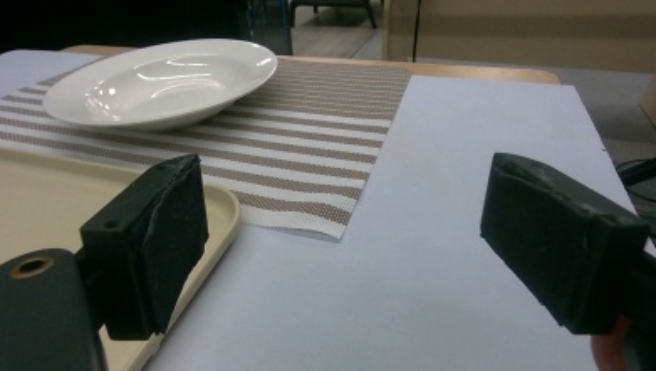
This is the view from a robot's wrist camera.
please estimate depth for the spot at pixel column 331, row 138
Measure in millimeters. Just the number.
300
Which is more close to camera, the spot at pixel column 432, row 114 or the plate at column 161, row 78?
spot at pixel column 432, row 114
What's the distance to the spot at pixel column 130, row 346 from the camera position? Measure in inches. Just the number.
6.1
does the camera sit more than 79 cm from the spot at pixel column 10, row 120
No
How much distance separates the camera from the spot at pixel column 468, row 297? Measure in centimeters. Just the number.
17.4
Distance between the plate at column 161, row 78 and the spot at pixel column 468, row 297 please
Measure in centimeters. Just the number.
38.1
